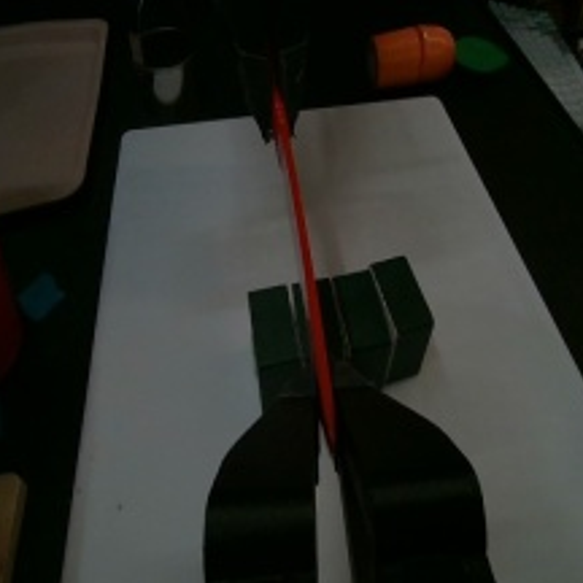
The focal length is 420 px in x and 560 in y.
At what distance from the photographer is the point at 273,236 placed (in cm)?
29.3

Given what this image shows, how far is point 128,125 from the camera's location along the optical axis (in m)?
0.372

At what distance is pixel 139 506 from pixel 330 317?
116mm

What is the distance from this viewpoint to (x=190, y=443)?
0.217m

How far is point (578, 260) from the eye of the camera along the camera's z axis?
0.276 m

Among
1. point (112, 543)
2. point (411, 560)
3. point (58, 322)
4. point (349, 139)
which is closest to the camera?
point (411, 560)

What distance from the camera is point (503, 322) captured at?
250mm

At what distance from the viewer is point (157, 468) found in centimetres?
21.1

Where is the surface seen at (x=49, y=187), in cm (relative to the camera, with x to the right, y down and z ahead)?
(-18.1, -5.9, 32.1)

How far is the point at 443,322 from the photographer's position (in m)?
0.252

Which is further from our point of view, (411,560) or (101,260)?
(101,260)

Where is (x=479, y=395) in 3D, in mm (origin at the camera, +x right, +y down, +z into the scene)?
(104, 43, 225)

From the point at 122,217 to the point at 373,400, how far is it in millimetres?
259

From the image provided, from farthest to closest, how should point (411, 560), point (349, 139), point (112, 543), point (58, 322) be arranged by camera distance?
point (349, 139)
point (58, 322)
point (112, 543)
point (411, 560)

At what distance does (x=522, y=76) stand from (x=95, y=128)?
0.409 m

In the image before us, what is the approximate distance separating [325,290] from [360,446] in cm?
13.8

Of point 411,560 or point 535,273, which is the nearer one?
point 411,560

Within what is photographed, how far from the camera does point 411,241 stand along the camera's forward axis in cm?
28.9

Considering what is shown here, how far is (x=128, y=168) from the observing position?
337 millimetres

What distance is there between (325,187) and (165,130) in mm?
146

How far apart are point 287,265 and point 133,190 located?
5.26 inches

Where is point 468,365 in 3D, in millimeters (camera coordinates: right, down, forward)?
(102, 32, 235)
